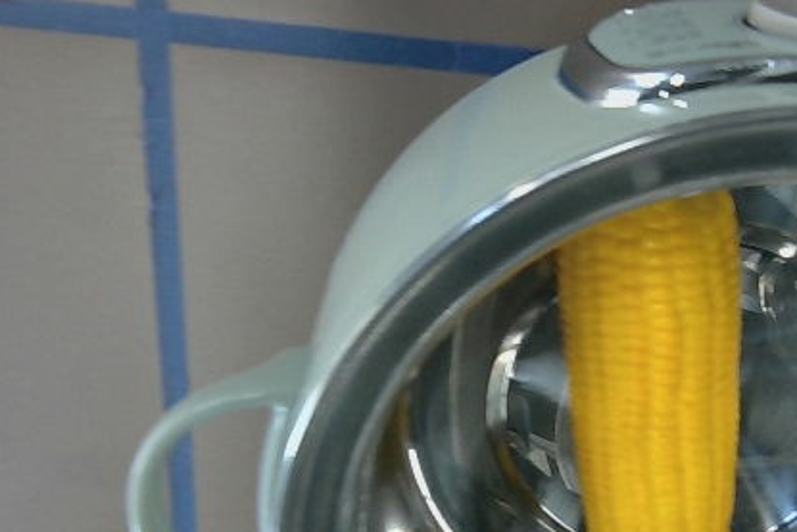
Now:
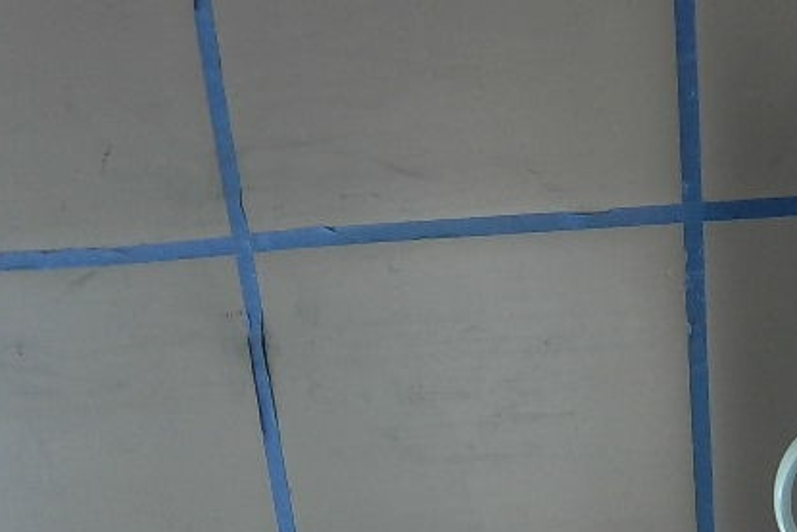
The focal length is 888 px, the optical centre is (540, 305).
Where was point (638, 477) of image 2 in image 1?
[82, 402]
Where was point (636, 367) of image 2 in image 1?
[72, 249]
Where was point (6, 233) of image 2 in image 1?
out of view
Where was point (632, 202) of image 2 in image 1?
out of view
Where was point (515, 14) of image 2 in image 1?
out of view
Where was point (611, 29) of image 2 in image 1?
out of view
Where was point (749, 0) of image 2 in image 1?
out of view
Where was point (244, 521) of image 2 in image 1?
out of view
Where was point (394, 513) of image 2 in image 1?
out of view
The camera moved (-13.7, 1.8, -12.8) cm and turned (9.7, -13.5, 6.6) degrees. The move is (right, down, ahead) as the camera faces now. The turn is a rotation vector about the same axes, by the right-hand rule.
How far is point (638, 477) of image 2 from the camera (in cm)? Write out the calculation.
Same point in image 1: (82, 402)
Lens distortion: small
Without the rotation = (82, 402) rotated by (-9.7, 13.5, -6.6) degrees = (332, 582)
Parallax in x = 332 − 638 = -306 px
Pixels from centre = 332 − 540 = -208 px
Depth = (focal length × move right − pixels from centre × move ahead) ÷ parallax = (888 × (-13.7) − (-208) × (-12.8)) ÷ (-306) = (-12165.6 − 2662.4) ÷ (-306) = -14828 ÷ (-306) = 48.5 cm
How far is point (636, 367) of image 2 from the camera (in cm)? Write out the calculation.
Same point in image 1: (72, 249)
Lens distortion: small
Without the rotation = (72, 249) rotated by (-9.7, 13.5, -6.6) degrees = (317, 437)
Parallax in x = 317 − 636 = -319 px
Pixels from centre = 317 − 540 = -223 px
Depth = (focal length × move right − pixels from centre × move ahead) ÷ parallax = (888 × (-13.7) − (-223) × (-12.8)) ÷ (-319) = (-12165.6 − 2854.4) ÷ (-319) = -15020 ÷ (-319) = 47.1 cm
